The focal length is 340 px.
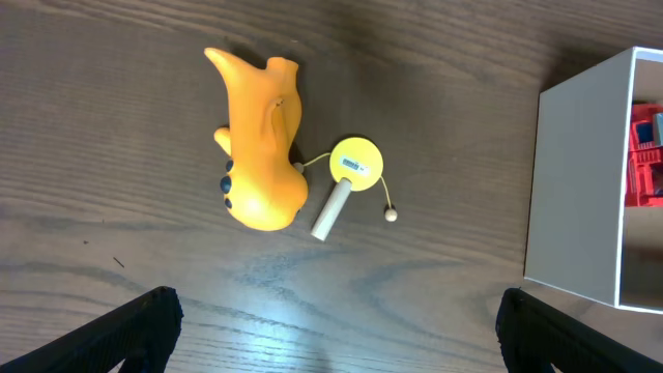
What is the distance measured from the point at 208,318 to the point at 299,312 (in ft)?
0.273

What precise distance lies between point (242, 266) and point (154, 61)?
212 millimetres

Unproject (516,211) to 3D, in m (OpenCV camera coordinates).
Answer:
(0.179, 0.025, 0.330)

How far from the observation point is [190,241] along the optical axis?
0.309m

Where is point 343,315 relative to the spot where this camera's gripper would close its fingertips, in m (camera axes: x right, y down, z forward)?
(0.010, 0.086, 0.218)

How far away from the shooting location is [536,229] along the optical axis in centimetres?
31.5

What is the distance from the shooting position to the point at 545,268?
0.294m

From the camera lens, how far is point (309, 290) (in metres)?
0.313

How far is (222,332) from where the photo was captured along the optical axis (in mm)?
306

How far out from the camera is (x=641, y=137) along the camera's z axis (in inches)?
11.43

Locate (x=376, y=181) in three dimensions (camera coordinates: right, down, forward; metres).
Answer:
(0.040, -0.005, 0.323)

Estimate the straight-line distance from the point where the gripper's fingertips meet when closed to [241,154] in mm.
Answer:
184

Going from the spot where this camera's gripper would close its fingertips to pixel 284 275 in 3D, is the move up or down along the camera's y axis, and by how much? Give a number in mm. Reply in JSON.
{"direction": "down", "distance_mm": 48}

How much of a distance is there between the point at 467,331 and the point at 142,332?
313 mm

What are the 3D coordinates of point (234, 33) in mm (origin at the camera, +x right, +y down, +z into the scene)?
(-96, -148, 324)

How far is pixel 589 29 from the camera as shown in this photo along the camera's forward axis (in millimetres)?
347

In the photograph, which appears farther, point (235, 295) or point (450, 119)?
point (450, 119)

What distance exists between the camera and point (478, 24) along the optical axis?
340 mm

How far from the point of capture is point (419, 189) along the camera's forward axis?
32.5 cm

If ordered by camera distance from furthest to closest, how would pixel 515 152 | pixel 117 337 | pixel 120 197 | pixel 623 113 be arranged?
pixel 515 152 → pixel 120 197 → pixel 623 113 → pixel 117 337

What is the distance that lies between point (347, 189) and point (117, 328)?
0.245m

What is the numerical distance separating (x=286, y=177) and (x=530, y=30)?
29.5 cm

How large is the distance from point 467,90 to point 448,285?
0.192 metres

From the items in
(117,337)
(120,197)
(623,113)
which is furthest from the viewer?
(120,197)

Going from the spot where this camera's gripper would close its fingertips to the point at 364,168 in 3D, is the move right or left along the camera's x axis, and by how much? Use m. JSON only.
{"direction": "right", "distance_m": 0.029}

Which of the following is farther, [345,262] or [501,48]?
[501,48]

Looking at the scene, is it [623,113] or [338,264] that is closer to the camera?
[623,113]
